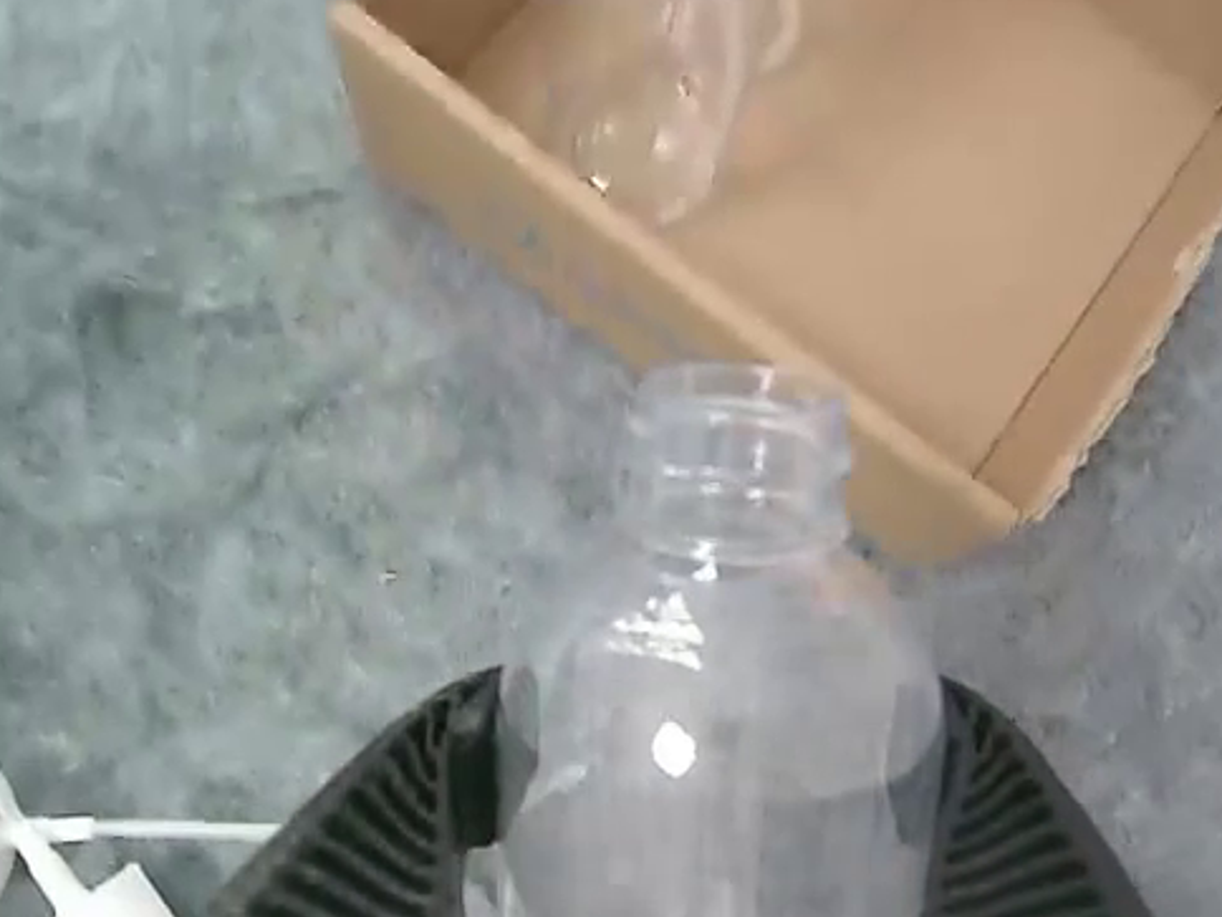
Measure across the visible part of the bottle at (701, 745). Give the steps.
True size ≈ 4.5 cm
Edges: (501, 744), (940, 747)
Apparent size = √((940 - 501)² + (747 - 744)²) = 439 px
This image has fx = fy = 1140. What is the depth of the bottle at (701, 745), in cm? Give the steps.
Distance from the camera = focal length · true size / apparent size = 1140 · 4.5 / 439 = 11.7 cm
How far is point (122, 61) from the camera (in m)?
0.25
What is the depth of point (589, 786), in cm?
11.1
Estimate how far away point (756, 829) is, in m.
0.11
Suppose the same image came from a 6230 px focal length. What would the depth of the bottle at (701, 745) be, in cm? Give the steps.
Distance from the camera = focal length · true size / apparent size = 6230 · 4.5 / 439 = 63.9 cm
